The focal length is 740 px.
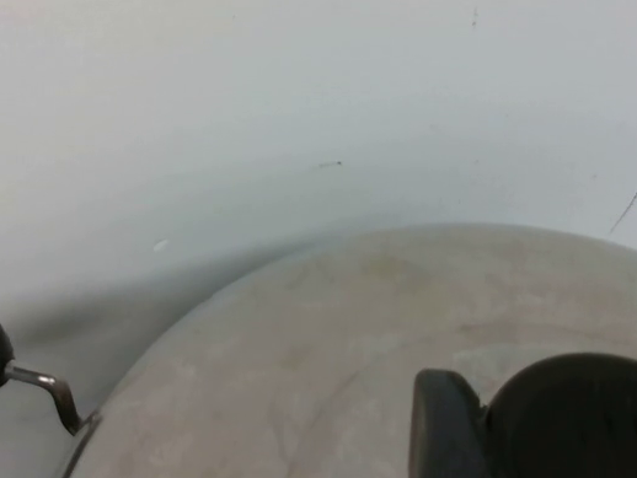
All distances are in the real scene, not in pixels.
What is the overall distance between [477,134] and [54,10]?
0.157 m

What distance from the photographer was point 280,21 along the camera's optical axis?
0.221 metres

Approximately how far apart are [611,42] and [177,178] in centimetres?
16.6

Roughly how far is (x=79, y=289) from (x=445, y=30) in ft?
0.496

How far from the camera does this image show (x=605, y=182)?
329 mm

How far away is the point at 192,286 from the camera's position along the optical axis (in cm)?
27.3

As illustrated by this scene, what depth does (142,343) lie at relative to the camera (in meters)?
0.282

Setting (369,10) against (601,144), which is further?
(601,144)

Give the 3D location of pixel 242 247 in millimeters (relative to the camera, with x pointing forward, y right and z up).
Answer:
(271, -28, -3)

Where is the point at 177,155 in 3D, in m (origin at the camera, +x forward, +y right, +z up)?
(0.236, -0.045, 0.027)

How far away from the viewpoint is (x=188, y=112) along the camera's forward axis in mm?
228

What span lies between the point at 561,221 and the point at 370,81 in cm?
13.3

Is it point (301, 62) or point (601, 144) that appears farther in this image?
point (601, 144)

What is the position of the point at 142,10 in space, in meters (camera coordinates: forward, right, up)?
(0.202, -0.048, 0.062)

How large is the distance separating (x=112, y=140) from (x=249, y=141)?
44 millimetres

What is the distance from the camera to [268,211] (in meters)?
0.265

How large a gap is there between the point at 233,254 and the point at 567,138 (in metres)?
0.142

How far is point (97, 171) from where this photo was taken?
8.99 inches

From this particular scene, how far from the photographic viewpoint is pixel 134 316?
10.69 inches

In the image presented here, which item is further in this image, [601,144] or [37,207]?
[601,144]

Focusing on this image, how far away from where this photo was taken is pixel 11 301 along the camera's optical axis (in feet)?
0.810
